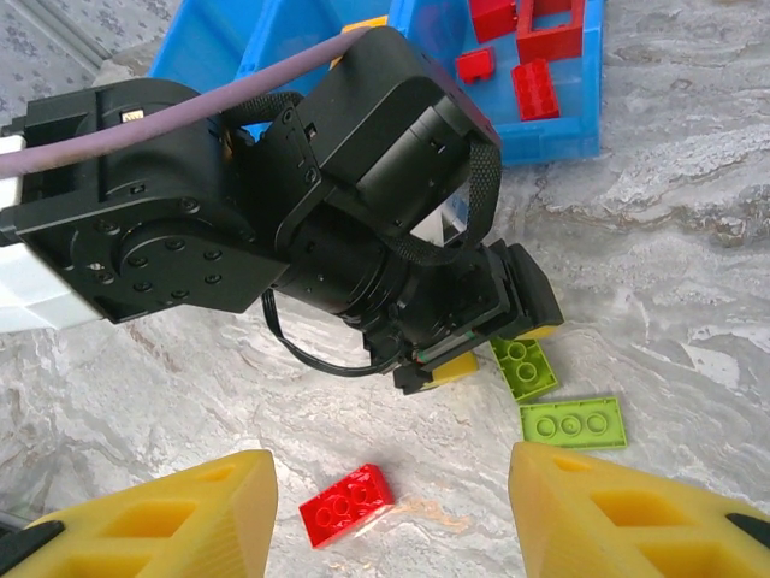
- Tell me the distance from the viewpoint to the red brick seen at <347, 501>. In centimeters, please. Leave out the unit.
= 33.9
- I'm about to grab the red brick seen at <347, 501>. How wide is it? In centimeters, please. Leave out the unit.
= 3.6
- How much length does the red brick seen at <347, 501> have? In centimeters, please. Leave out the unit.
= 6.9
